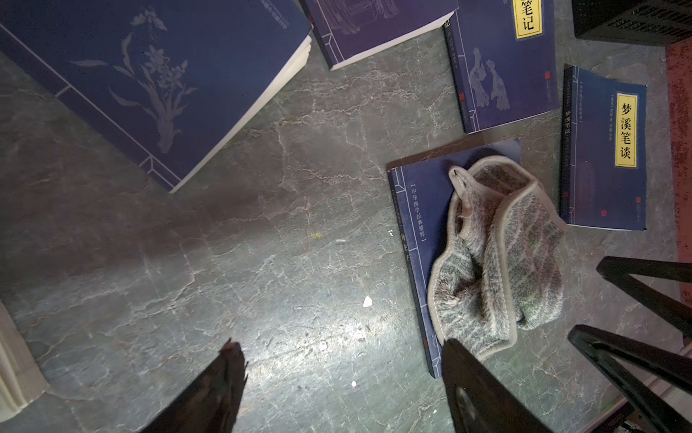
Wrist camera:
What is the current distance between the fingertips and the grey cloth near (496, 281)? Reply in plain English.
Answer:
Straight-line range from the fingertips to the grey cloth near (496, 281): 17.2 cm.
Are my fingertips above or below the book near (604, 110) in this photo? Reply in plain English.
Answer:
The fingertips appear below the book near (604, 110) in the photo.
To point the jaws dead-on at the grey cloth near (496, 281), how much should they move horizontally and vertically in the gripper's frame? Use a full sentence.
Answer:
The in-plane displacement from the gripper axis to the grey cloth near (496, 281) amounts to 13.1 cm to the right and 5.3 cm down.
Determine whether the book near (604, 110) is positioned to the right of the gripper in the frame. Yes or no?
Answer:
Yes
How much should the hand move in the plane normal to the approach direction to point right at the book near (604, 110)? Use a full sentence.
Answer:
The alignment correction needed for the book near (604, 110) in the end effector's frame is 34.5 cm to the right and 5.8 cm up.
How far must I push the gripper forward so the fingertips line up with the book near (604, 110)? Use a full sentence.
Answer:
Along the tool axis, the book near (604, 110) sits beyond the tool tip by 28.1 cm.
